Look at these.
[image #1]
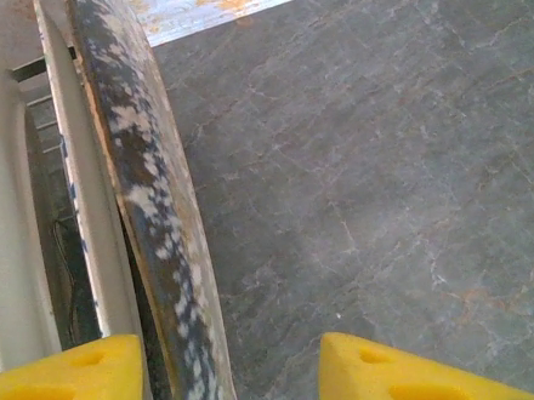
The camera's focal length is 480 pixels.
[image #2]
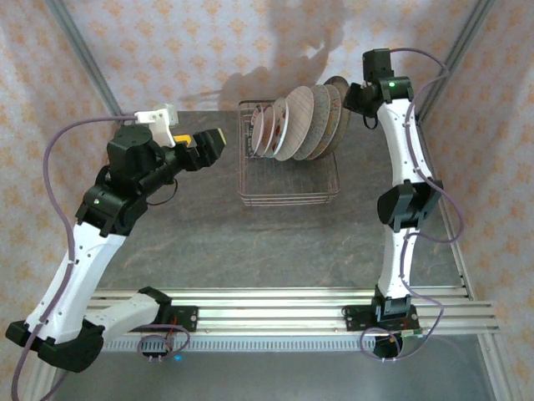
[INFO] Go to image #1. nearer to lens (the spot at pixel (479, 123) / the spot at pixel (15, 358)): the spot at pixel (15, 358)
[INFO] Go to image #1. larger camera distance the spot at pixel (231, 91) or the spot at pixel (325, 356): the spot at pixel (231, 91)
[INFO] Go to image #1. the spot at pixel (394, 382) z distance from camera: 7 cm
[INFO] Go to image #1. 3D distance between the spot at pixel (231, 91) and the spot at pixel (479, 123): 19 cm
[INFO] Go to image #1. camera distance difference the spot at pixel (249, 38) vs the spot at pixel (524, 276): 6 cm
